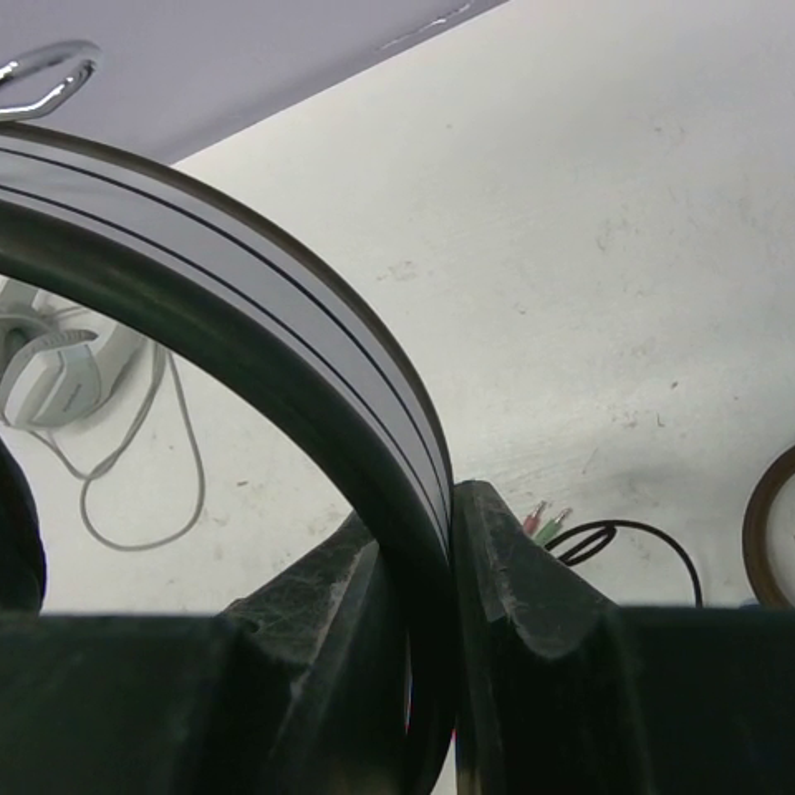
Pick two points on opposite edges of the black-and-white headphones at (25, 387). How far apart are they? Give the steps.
True size ≈ 10.8 cm
Edge pixels: (8, 423), (57, 324)
Size in pixels = √((57 - 8)² + (423 - 324)²) = 110 px
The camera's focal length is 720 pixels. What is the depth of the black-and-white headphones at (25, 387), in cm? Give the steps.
Depth = focal length × true size / size in pixels = 720 × 10.8 / 110 = 70.7 cm
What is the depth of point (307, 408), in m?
0.09
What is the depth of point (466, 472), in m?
0.58
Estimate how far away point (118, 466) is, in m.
0.74
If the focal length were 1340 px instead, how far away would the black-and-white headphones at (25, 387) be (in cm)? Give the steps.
Depth = focal length × true size / size in pixels = 1340 × 10.8 / 110 = 131.6 cm
